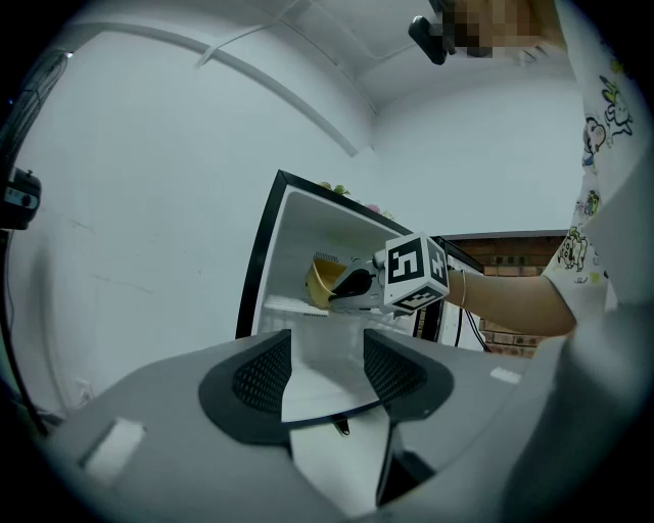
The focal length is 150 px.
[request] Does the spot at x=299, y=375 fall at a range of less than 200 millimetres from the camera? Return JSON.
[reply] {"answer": false}
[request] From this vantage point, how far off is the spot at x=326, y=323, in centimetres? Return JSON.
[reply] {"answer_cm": 47.1}
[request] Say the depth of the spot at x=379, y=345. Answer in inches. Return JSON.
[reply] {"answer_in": 3.0}
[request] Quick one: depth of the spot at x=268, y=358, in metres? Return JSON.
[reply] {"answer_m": 0.072}
